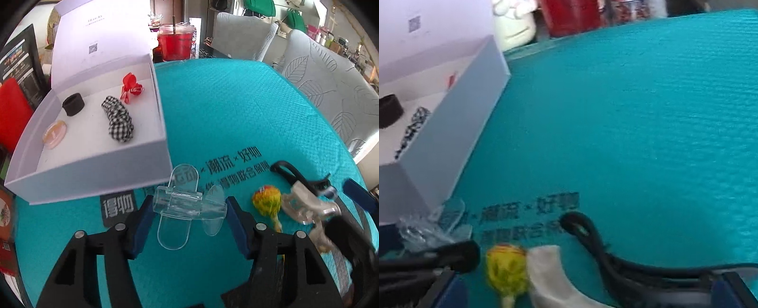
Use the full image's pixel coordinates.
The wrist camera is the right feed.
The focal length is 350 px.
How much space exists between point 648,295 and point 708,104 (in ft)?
0.56

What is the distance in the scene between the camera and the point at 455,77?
40.8 centimetres

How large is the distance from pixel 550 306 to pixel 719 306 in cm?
6.6

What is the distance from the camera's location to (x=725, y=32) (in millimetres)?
331

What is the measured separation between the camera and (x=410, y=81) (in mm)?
419

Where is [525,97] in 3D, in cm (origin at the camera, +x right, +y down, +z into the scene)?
(-4.3, -5.6, 34.8)

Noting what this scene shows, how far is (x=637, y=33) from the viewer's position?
1.260ft

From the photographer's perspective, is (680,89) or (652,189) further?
(680,89)

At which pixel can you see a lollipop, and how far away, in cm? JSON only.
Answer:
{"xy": [505, 273], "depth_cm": 16.7}

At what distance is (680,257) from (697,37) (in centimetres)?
25.7

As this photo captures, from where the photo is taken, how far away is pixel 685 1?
522mm

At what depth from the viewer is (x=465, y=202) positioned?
0.818ft

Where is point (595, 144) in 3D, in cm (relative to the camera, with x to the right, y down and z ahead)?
(2.0, -0.7, 25.9)

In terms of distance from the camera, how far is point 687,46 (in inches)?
13.06

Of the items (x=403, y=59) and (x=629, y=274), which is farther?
(x=403, y=59)

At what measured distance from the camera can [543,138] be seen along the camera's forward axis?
0.932 ft

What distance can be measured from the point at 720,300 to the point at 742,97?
0.20 metres
